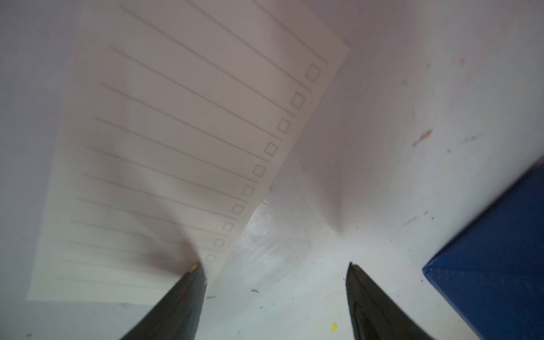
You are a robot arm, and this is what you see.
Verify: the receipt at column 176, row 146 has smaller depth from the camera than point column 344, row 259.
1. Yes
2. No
1
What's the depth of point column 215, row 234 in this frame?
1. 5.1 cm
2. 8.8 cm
2
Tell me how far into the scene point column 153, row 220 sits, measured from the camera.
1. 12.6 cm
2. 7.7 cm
2
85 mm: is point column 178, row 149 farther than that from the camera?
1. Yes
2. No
2
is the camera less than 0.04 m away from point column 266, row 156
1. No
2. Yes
1
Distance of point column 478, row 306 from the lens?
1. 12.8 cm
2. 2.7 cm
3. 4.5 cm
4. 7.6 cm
1
